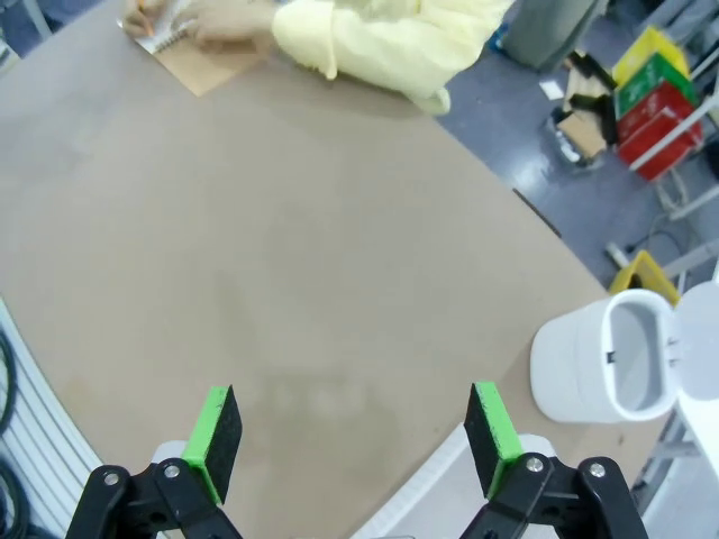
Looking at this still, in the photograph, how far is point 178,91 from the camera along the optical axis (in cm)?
48.9

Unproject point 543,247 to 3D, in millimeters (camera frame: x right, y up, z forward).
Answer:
(243, 44, 507)

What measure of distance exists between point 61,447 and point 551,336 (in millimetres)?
691

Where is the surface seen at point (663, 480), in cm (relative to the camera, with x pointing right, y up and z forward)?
(125.0, -82.6, 120.3)

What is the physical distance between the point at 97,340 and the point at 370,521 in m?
0.357

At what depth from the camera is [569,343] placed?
0.381 metres

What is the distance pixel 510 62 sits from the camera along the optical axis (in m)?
1.860

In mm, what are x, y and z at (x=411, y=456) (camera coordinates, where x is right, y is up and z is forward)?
(54, -189, 408)

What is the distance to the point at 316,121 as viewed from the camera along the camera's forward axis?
50.4 cm

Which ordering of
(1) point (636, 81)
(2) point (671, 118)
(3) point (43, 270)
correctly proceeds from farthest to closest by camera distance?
(1) point (636, 81) > (2) point (671, 118) > (3) point (43, 270)

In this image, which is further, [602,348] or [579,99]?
[579,99]

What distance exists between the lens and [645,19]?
251.7 cm

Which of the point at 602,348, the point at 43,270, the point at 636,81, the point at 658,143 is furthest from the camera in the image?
the point at 636,81

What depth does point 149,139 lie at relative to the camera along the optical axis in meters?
0.462

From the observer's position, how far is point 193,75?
0.499 m

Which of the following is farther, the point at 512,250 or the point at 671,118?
the point at 671,118

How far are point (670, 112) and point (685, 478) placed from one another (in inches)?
64.43

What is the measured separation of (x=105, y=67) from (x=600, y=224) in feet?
6.292

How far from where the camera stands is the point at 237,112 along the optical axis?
0.492 meters

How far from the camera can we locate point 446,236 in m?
0.486

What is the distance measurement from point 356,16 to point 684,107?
195.8 cm

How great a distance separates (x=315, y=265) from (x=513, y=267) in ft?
0.810
